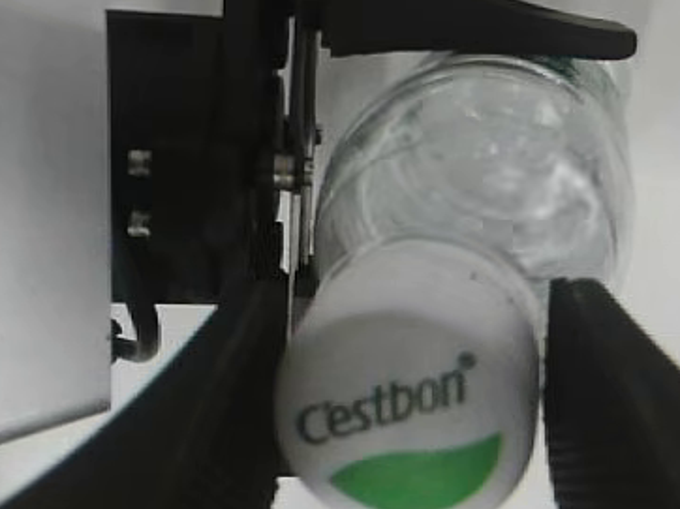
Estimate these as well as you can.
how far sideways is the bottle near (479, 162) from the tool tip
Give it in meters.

0.011 metres right

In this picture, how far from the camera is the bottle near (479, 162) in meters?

0.151 metres

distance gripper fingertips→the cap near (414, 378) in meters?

0.021 metres

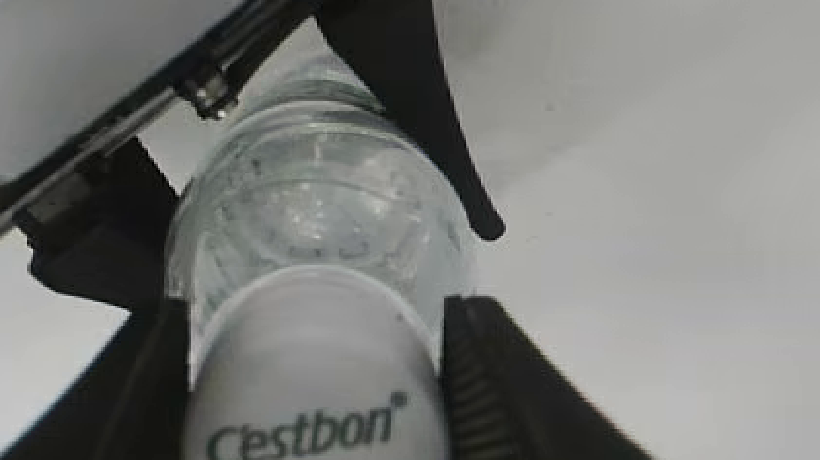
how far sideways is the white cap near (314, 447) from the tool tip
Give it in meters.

0.001 metres left

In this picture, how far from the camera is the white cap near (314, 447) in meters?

0.101 metres

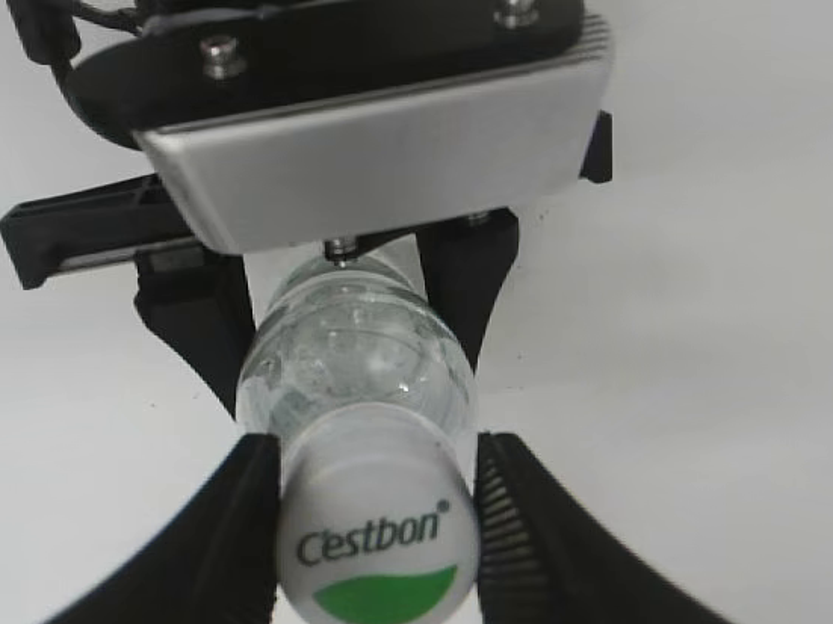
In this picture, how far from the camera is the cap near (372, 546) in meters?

0.101 metres

